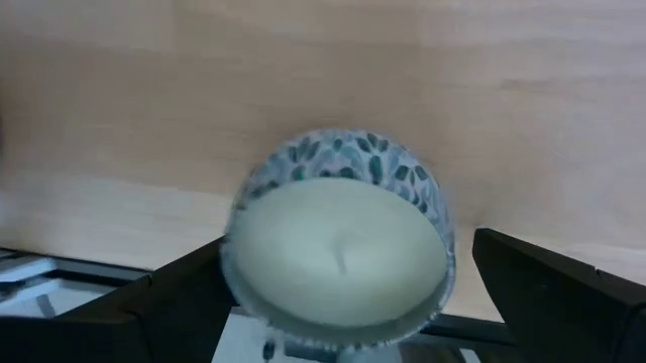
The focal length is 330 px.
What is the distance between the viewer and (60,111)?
12.3 cm

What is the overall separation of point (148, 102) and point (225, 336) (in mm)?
120

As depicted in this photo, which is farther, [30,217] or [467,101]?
[30,217]

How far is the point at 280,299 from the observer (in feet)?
0.33

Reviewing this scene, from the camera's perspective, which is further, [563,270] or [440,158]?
[440,158]

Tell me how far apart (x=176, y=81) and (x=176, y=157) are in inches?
1.15

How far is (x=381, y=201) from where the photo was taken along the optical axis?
0.08 m

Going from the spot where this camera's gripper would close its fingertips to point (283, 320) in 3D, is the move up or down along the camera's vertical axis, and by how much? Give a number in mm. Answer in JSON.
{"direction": "down", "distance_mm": 22}

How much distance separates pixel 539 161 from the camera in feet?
0.33

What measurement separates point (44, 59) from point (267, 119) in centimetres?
8.2

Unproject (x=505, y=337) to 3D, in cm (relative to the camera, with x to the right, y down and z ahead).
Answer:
(7.6, 6.5, 13.8)

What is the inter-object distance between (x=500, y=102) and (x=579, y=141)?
0.03 m

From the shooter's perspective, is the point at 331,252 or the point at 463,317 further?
the point at 463,317

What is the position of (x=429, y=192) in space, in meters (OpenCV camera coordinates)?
(0.028, 0.002, 0.087)

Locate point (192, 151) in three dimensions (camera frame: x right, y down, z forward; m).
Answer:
(-0.050, -0.012, 0.121)

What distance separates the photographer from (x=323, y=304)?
0.327 ft

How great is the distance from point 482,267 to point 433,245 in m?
0.03

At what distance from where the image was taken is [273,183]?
0.08 meters

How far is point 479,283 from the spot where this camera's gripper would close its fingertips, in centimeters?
5.7

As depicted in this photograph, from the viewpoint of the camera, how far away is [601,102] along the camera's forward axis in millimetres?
91

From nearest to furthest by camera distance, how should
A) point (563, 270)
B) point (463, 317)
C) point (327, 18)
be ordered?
point (563, 270), point (327, 18), point (463, 317)

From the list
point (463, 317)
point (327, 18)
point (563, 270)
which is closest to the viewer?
point (563, 270)

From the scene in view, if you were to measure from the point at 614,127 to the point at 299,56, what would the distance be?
94mm

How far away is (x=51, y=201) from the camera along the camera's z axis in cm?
14.5

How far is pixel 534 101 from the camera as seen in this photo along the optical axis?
0.09 meters

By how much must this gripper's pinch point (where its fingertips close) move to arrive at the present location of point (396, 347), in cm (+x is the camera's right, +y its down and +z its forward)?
(2.2, 5.6, 4.0)

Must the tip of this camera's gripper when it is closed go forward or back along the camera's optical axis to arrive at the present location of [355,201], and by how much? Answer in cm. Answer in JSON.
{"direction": "back", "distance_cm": 2.8}
